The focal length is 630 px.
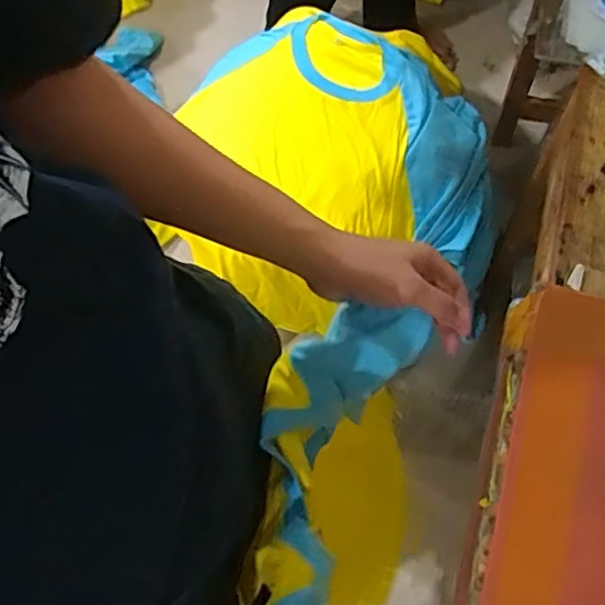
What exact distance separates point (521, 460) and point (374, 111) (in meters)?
0.61

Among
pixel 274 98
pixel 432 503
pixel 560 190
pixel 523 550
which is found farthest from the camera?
pixel 432 503

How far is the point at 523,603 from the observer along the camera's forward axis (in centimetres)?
39.0

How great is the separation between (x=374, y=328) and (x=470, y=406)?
34.02 inches

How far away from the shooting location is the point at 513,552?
403 millimetres

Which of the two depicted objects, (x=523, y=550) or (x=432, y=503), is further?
(x=432, y=503)

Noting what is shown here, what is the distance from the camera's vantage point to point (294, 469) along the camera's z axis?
0.52 metres

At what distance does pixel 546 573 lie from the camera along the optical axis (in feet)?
1.29

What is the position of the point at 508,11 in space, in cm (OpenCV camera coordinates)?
(53.4, -75.4, 156.4)

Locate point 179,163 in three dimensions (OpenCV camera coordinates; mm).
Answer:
(-78, -91, 425)

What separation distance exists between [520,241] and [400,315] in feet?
2.64

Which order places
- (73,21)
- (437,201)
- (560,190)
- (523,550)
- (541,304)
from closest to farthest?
1. (73,21)
2. (523,550)
3. (541,304)
4. (560,190)
5. (437,201)

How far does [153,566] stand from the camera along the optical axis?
0.40 m

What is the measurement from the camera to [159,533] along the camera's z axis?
0.40 meters

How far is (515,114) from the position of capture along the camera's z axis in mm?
1389

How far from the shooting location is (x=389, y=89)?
901 mm

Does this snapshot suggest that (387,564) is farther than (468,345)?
No

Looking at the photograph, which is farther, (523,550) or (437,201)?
(437,201)

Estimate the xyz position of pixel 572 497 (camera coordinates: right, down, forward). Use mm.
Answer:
(180, 129, 402)

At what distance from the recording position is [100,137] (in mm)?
412

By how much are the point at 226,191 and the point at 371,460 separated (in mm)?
618

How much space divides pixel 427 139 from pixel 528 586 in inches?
25.35

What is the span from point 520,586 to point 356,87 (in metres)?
0.72
